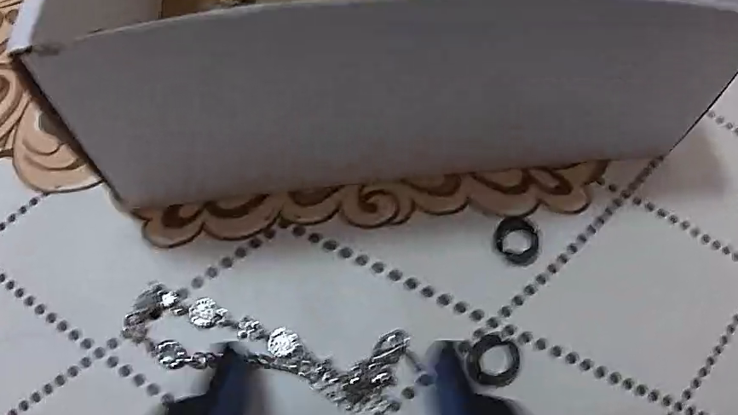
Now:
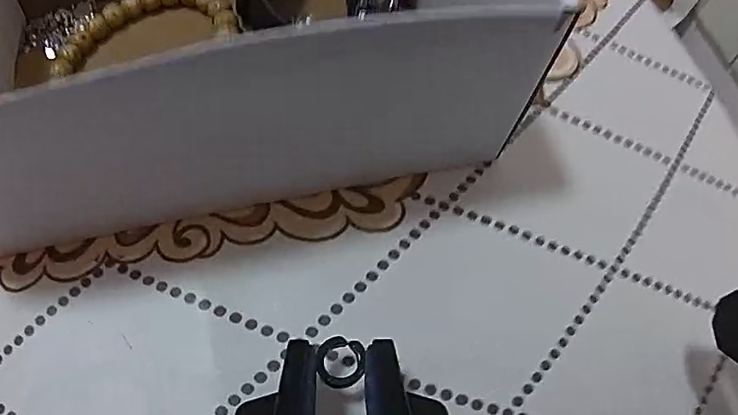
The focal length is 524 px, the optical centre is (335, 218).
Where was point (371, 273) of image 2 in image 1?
[563, 255]
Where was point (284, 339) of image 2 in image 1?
[478, 318]
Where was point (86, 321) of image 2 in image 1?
[255, 286]
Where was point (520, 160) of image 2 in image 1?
[687, 158]
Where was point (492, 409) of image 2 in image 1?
[666, 401]
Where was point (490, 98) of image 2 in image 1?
[688, 91]
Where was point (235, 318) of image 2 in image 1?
[427, 292]
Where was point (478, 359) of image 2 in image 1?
[657, 349]
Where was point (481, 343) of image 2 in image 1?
[659, 334]
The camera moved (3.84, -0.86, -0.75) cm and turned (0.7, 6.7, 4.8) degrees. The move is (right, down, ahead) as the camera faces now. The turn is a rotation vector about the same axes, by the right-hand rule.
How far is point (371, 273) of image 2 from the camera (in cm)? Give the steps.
Same point in image 1: (563, 255)
Lens distortion: too large to triangulate
Depth ≈ 15.4 cm
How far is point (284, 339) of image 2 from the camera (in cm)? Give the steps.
Same point in image 1: (478, 318)
Lens distortion: small
Without the rotation = (478, 318) rotated by (-0.7, -6.7, -4.8) degrees = (422, 313)
Parallax in x = 422 − 284 = 138 px
Pixels from centre = 422 − 335 = 87 px
Depth = (focal length × move right − pixels from centre × move ahead) / parallax = (524 × 3.84 − 87 × (-0.75)) / 138 = (2012.16 − (-65.25)) / 138 = 2077.41 / 138 = 15.1 cm
